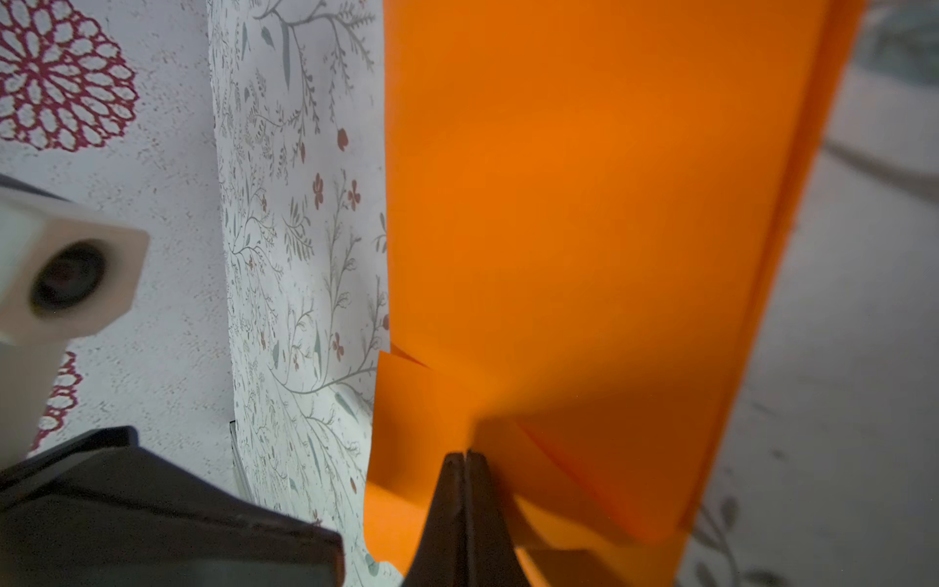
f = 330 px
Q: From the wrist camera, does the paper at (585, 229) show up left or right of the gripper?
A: Confirmed: right.
